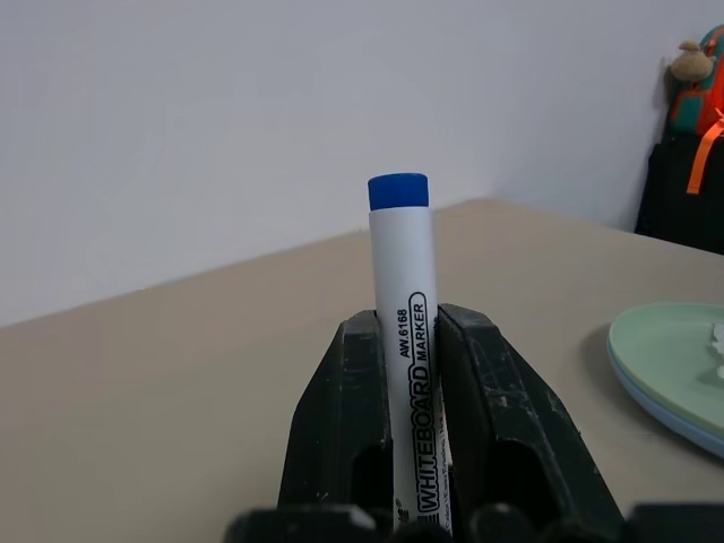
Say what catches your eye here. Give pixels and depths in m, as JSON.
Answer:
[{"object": "blue-capped marker", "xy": [405, 341], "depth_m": 0.093}]

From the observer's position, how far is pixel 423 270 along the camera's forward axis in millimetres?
95

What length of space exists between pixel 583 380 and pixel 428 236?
297mm

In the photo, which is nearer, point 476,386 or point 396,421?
point 476,386

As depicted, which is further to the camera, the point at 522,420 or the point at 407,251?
the point at 407,251

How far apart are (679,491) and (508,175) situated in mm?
671

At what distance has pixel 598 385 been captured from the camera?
33.0 centimetres

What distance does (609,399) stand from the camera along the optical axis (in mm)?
315

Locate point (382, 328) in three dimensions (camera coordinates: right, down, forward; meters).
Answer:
(0.004, 0.012, 0.095)

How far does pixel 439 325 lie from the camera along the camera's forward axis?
3.74 inches

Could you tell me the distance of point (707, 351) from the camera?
344mm

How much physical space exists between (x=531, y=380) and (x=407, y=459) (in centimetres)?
3.9

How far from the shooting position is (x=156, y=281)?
0.523 meters

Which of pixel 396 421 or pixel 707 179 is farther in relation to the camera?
pixel 707 179

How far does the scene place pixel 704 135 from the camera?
38.67 inches

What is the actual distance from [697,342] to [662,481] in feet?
0.500

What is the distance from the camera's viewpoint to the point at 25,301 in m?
0.448

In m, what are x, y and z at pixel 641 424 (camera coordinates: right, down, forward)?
(0.185, 0.100, 0.293)
